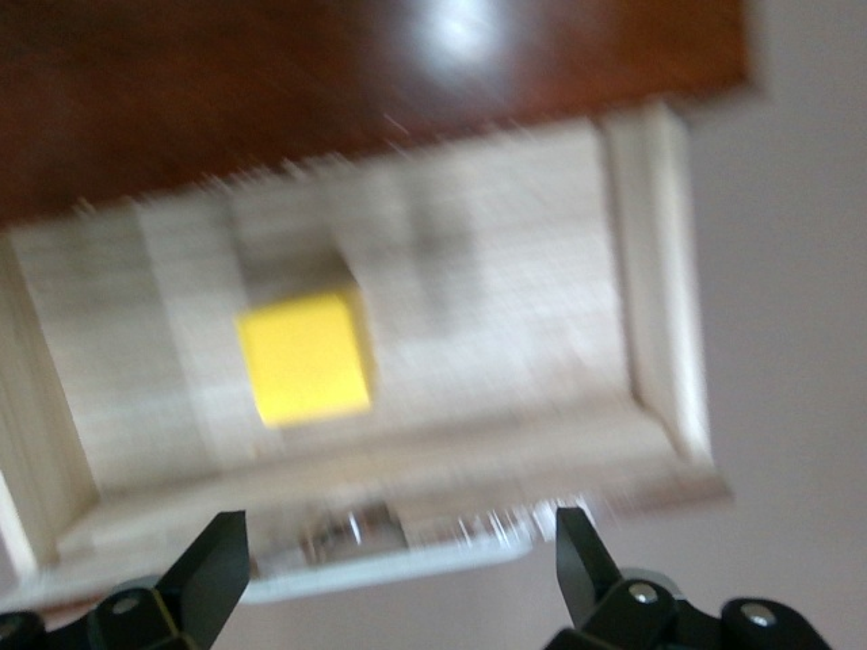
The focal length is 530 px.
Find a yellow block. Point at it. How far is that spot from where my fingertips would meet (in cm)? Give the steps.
Where the fingertips would meet: pixel (402, 517), depth ≈ 16.4 cm
Yellow block: pixel (305, 345), depth ≈ 26.4 cm
Ahead = object depth - fingertip depth = 26.4 - 16.4 = 10.0 cm
Right of the fingertips ≈ -5.5 cm
Down from the fingertips ≈ -5.0 cm
Total distance = √(ahead² + right² + down²) = √(10.0² + (-5.5)² + (-5.0)²) = 12.5 cm
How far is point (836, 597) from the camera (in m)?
0.426
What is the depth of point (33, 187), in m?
0.194
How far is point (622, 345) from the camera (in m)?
0.327
